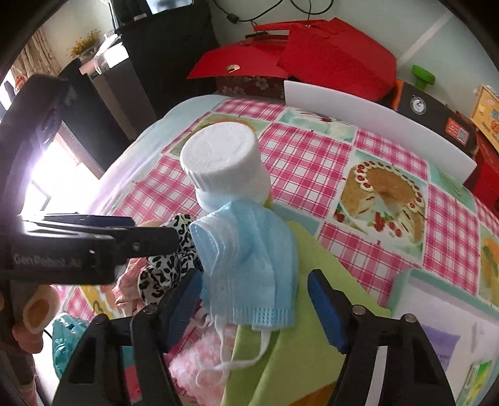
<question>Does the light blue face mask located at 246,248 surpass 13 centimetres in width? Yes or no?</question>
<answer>no</answer>
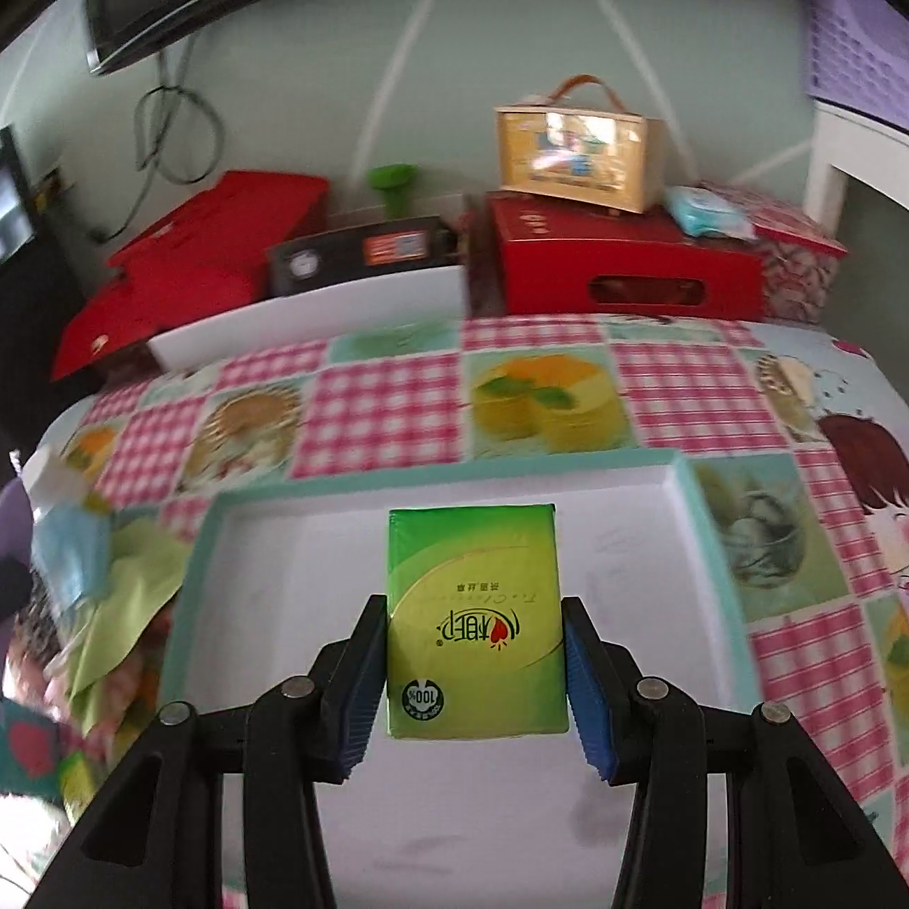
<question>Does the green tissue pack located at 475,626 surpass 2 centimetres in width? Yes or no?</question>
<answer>yes</answer>
